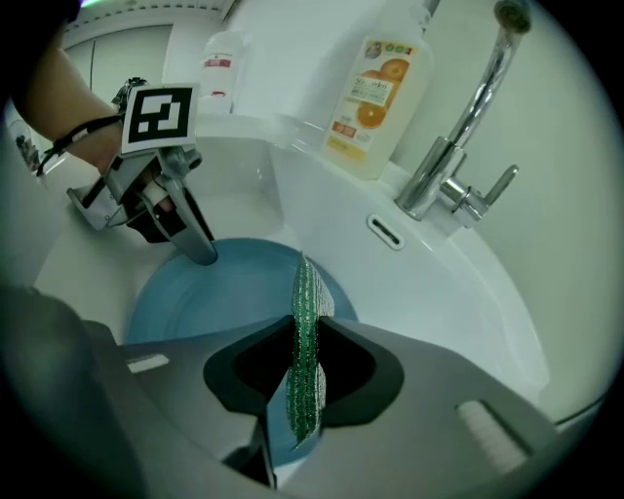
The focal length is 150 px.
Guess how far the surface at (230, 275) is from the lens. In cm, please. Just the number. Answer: 17.7
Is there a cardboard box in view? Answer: Nope
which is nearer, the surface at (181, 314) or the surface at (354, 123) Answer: surface at (181, 314)
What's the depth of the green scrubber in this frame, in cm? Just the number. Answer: 9.4
